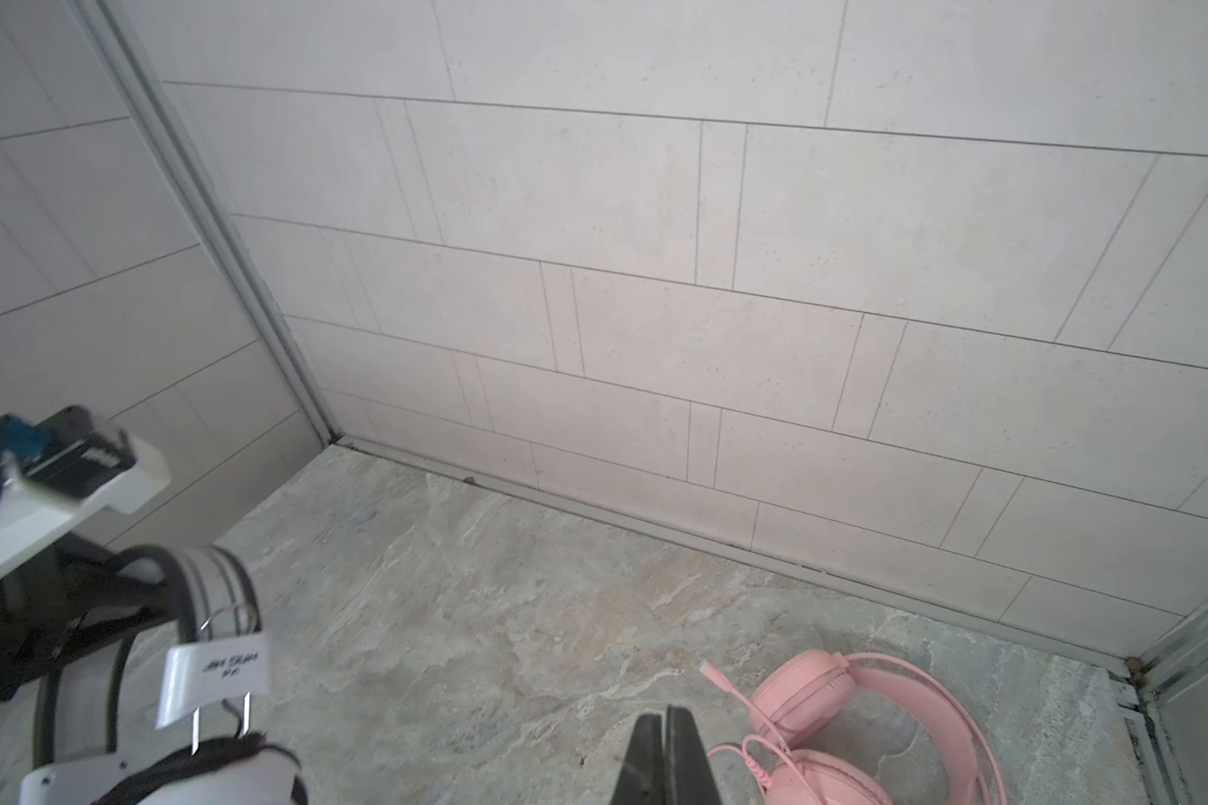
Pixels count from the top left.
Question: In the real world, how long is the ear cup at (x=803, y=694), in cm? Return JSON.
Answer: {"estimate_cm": 8.9}

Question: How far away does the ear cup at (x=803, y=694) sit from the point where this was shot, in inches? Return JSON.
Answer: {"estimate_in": 17.2}

